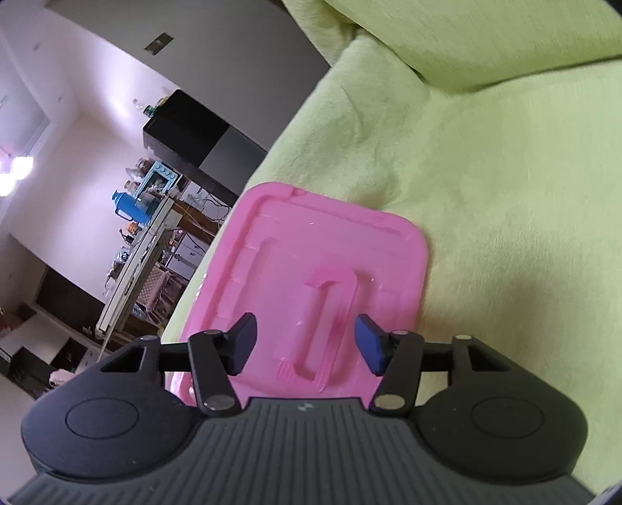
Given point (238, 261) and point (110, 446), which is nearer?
point (110, 446)

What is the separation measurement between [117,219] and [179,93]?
198.4 centimetres

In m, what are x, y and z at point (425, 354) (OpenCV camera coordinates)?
(0.039, 0.034, 0.086)

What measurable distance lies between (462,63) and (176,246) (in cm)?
276.7

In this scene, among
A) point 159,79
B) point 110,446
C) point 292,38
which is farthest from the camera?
point 292,38

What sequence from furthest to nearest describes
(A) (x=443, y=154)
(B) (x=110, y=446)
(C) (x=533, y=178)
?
(A) (x=443, y=154)
(C) (x=533, y=178)
(B) (x=110, y=446)

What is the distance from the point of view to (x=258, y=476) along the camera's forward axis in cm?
3.4

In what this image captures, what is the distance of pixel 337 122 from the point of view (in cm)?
32.2

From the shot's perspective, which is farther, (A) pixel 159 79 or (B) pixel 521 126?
(A) pixel 159 79

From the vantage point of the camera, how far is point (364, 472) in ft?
0.114

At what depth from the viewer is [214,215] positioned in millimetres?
1821

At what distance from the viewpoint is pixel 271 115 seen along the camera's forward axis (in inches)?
60.02

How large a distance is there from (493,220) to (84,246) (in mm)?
3426

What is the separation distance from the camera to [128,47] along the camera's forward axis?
107.9cm

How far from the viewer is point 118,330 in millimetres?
1398

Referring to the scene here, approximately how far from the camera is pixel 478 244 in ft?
0.701

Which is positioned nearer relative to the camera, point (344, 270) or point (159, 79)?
point (344, 270)

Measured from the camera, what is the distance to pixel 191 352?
0.266 feet

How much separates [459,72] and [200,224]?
170.1 centimetres

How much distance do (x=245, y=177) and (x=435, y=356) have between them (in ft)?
4.939

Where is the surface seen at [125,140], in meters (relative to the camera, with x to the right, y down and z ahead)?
(-1.974, -1.214, 2.512)

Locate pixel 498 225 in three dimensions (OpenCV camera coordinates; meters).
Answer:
(0.159, -0.022, 0.203)

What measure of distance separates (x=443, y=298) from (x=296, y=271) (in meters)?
0.125
